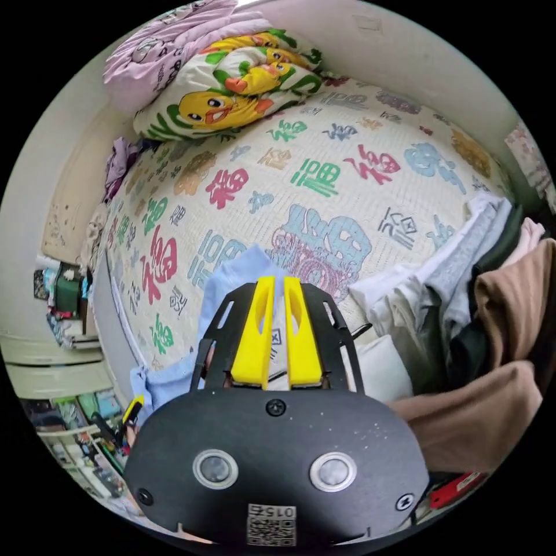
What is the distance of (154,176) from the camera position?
0.618 m

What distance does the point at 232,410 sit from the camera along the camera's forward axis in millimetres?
43

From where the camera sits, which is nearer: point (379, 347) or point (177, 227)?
point (379, 347)

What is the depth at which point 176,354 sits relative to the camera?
1.379ft

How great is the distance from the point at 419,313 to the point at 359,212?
239 millimetres

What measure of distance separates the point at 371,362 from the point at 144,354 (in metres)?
0.760

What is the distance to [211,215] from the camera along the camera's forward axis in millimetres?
427

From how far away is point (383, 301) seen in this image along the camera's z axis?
250 mm

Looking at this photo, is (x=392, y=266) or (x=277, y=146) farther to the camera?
(x=277, y=146)

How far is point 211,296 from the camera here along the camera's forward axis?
38.6 centimetres

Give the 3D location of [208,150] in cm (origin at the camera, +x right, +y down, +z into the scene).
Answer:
(-29.2, -54.4, 49.6)

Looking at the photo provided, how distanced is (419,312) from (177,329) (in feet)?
1.851

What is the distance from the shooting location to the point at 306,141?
1.215ft

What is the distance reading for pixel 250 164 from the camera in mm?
412

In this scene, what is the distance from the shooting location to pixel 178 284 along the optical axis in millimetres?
435

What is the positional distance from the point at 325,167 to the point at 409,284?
13.47 inches

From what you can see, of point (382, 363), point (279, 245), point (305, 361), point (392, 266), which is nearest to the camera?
point (305, 361)

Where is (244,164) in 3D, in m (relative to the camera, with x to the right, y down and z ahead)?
(-0.107, -0.369, 0.420)

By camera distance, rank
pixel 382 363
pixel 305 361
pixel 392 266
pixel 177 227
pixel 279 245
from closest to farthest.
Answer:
pixel 305 361 → pixel 382 363 → pixel 392 266 → pixel 279 245 → pixel 177 227

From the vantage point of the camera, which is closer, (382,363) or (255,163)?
(382,363)

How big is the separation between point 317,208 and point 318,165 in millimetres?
138

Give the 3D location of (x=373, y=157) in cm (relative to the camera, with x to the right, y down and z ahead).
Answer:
(24.7, -33.0, 30.7)

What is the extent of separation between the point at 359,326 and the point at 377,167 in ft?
1.265
